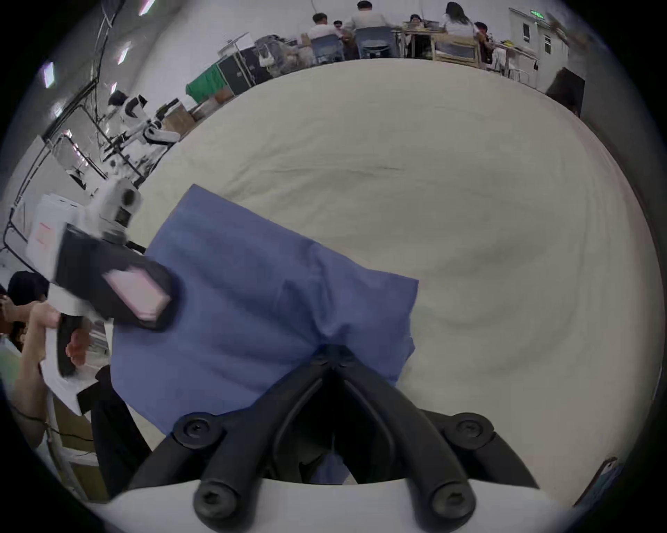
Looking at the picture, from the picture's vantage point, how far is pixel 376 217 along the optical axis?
15.7 centimetres

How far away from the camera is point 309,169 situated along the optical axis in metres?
0.209

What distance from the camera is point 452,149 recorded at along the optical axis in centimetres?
17.5

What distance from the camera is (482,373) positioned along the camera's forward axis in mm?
87

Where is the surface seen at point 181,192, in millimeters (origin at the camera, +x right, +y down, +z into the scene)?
(-309, -152, 307)

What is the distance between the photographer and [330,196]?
18.0cm

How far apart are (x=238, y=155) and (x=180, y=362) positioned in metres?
0.330

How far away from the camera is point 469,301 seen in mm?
108

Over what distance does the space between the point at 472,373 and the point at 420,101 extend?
0.400 m

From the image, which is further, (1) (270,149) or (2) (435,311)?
(1) (270,149)

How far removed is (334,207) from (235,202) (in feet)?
0.438

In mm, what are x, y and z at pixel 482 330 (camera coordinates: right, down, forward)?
(94, 40, 98)

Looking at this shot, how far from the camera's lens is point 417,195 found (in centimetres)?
15.7

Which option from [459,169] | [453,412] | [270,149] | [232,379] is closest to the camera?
[453,412]

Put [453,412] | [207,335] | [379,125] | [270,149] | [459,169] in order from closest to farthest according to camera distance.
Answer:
1. [453,412]
2. [207,335]
3. [459,169]
4. [379,125]
5. [270,149]

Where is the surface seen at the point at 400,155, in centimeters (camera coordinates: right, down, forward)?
(7.3, -12.2, 18.6)

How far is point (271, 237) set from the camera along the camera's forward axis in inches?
6.45

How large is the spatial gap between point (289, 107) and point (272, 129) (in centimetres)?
12.3

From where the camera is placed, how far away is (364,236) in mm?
152

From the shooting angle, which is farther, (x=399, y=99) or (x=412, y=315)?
(x=399, y=99)

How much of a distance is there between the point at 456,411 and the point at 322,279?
4.68 inches

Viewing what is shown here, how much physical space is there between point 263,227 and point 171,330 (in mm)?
133

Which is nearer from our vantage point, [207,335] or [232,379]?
[232,379]
